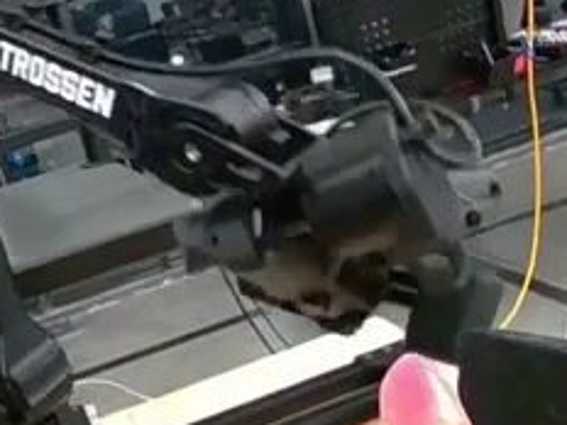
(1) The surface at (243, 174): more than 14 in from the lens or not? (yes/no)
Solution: Yes.
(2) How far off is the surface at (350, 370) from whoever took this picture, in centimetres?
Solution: 79.9 cm or so.
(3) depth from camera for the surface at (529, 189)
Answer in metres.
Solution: It's 3.934 m away.
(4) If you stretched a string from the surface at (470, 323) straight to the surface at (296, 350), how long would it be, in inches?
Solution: Close to 14.6 in.
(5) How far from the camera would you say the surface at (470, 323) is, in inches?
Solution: Depth: 21.6 in.
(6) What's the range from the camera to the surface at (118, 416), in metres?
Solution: I'd estimate 0.827 m.
